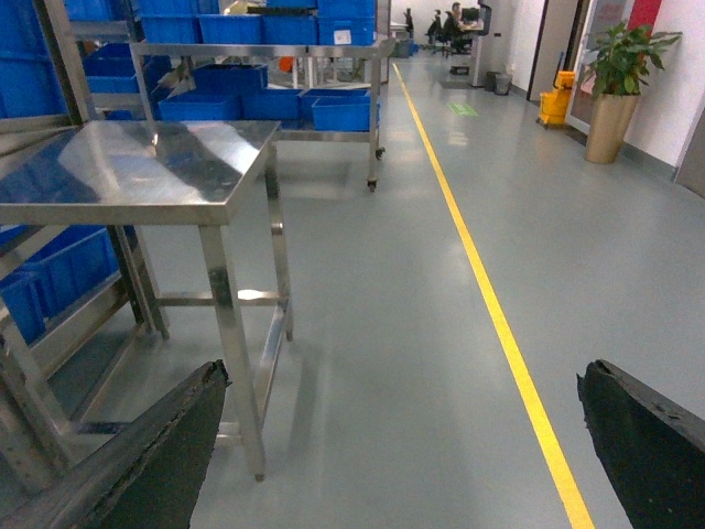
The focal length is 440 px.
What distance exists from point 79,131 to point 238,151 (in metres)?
0.50

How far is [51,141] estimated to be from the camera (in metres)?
1.07

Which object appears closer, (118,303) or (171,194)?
(171,194)

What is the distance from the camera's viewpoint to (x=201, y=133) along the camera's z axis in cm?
116.3

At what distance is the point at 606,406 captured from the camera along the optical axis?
0.09 m

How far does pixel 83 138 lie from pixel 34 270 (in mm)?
395

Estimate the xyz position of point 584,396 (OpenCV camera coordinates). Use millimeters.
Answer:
(51, 28, 102)

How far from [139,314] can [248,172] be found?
38.28 inches

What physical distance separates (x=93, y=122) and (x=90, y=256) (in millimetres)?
428

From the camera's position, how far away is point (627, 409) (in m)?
0.09

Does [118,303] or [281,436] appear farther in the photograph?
[118,303]

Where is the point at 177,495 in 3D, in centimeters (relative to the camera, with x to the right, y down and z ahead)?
(-3.3, 4.0, 7.9)

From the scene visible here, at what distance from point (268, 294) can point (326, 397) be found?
41.4cm

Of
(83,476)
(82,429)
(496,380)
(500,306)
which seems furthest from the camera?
(500,306)

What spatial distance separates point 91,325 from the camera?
4.510 ft

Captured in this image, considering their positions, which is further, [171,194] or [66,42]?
[66,42]

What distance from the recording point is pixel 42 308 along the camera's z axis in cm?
123.8

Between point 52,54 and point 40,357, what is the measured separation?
0.80 meters

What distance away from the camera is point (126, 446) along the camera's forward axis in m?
0.07

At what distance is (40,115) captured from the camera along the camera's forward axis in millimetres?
1190

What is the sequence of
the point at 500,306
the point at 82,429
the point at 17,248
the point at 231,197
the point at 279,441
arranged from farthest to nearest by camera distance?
the point at 500,306
the point at 279,441
the point at 82,429
the point at 17,248
the point at 231,197

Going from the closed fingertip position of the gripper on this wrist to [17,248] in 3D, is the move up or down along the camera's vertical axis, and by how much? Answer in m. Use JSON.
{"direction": "up", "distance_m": 0.076}

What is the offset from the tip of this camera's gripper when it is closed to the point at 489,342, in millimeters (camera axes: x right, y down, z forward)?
(474, 235, 1565)

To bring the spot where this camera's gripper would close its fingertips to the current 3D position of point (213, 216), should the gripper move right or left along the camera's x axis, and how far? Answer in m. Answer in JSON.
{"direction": "left", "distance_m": 0.257}

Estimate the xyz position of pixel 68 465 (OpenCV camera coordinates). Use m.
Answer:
(-0.740, 0.486, 1.117)

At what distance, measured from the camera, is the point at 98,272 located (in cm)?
147.9

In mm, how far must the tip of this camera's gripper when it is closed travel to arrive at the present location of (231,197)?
726
